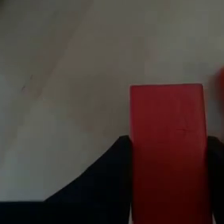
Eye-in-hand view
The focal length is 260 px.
[request] Tell me the distance from the camera to the point at (151, 165). I need it in inches. Format: JSON
[reply] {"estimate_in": 3.6}
[request] Checking: how far is the red block at (167, 158) from my camera right now, in inches? Format: JSON
[reply] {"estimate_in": 3.5}
[request] In this picture, how far from the camera is the point at (176, 221), in inches? Format: JSON
[reply] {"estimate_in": 3.4}
[request] How far does the camera sit from the point at (81, 154), in inches? Format: JSON
[reply] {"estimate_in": 5.3}
[request] distance from camera to the point at (71, 17), in inches? Format: JSON
[reply] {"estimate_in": 5.6}
[request] Report the depth value at the point at (48, 117). I need it in inches. Format: JSON
[reply] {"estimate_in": 5.5}
[request] Which is the more faraway one, the point at (116, 59) or the point at (122, 172)? Format: JSON
[reply] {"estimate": "point at (116, 59)"}
[request] how far is the red block at (167, 158) from the point at (71, 17) in real life
I need it in inches. Format: JSON
[reply] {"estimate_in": 3.8}
